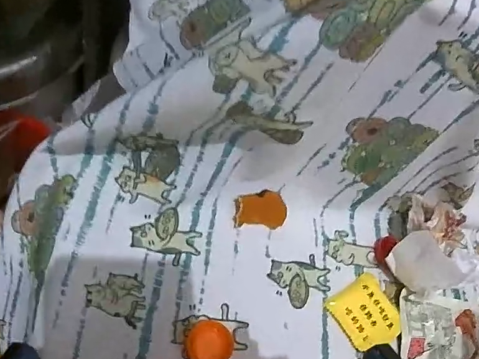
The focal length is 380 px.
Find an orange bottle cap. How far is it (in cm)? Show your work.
Pixel: (211, 343)
Opposite edges: (183, 344), (234, 344)
Span in the image = 234 - 183 = 51 px
Physical span ≈ 3.2 cm
Distance = focal length * physical span / span in the image = 380 * 3.2 / 51 = 23.8 cm
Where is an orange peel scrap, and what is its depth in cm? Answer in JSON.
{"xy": [260, 210], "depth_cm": 29.2}
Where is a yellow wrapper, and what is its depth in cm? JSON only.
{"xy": [364, 312], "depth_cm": 27.3}
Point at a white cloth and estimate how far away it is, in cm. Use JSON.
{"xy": [329, 140], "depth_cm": 24.8}
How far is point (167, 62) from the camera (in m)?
0.284
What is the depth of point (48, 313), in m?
0.227
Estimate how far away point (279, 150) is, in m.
0.246
